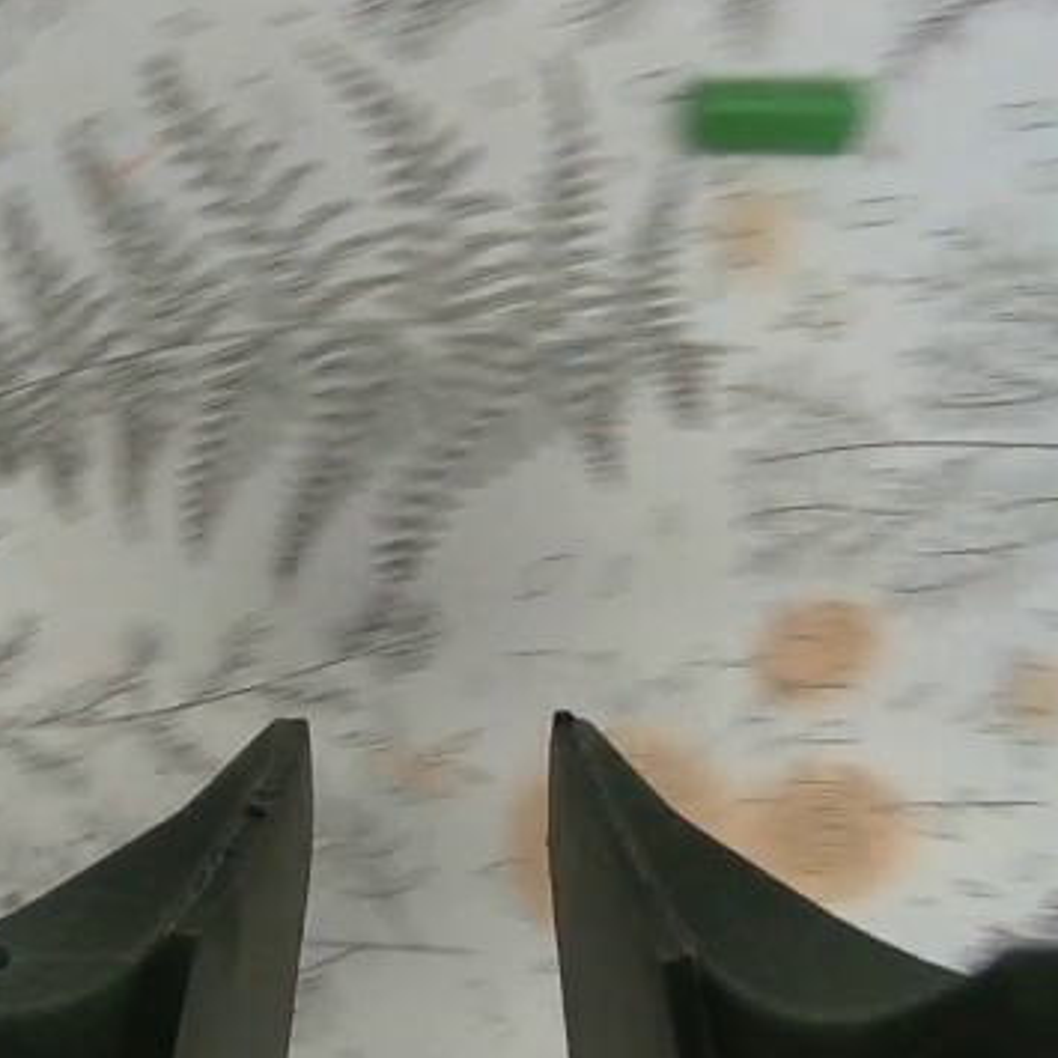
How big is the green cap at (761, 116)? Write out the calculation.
Physical span ≈ 3.1 cm
Endpoints: (683, 116), (865, 116)
Span in the image = 865 - 683 = 182 px
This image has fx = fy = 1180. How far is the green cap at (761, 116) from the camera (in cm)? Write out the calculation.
Distance = focal length · physical span / span in the image = 1180 · 3.1 / 182 = 20.1 cm
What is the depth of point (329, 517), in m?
0.23
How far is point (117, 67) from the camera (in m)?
0.21
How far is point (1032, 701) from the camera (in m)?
0.23
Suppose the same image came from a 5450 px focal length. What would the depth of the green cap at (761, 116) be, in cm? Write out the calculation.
Distance = focal length · physical span / span in the image = 5450 · 3.1 / 182 = 92.8 cm
